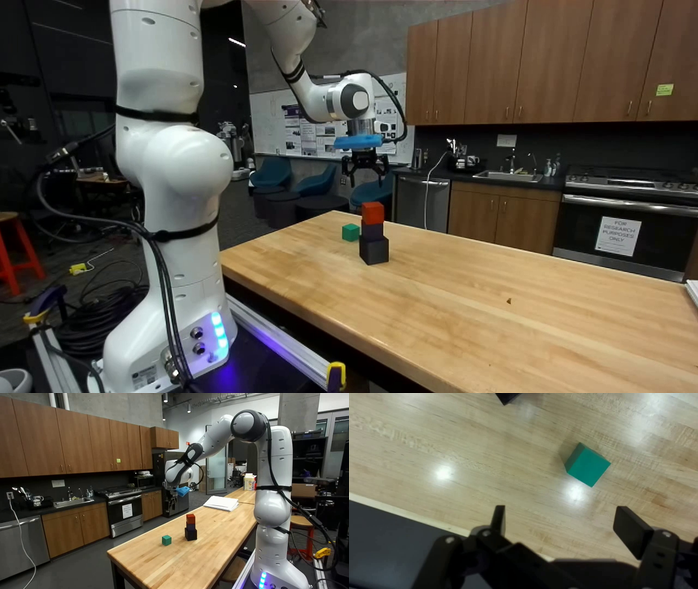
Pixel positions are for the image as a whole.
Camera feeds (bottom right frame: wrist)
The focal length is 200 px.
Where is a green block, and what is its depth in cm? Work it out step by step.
Location: (588, 466)
Endpoints: (577, 478), (595, 451)
Size in pixels = sqrt((595 - 577)^2 + (478 - 451)^2) = 32 px
Real size ≈ 4.5 cm
Depth = focal length * real size / size in pixels = 200 * 4.5 / 32 = 28.1 cm
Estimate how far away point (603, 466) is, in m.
0.281
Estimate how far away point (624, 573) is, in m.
0.087
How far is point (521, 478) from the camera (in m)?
0.345
